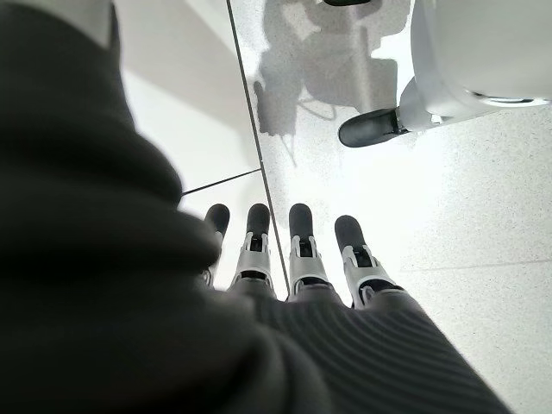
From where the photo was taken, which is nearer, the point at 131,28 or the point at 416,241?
the point at 131,28

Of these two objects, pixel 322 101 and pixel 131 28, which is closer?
pixel 131 28

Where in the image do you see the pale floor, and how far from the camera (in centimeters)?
[466,216], 55.7 centimeters

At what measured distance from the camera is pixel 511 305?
1.859 feet

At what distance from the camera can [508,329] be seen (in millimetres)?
578

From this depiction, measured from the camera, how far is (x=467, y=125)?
0.523 meters

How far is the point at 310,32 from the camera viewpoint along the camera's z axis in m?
0.564

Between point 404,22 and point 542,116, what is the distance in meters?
0.326

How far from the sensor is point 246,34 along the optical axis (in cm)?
59.8

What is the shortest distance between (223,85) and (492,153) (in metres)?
0.558

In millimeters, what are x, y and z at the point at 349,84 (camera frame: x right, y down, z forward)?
(211, -278, 563)

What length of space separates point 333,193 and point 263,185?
0.601 feet

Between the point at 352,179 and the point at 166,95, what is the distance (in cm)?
44.5

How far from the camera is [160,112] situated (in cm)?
31.5

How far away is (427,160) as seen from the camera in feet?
1.820

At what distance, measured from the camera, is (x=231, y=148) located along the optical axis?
453mm

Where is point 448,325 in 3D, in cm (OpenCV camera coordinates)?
(46.6, 27.8, 61.1)
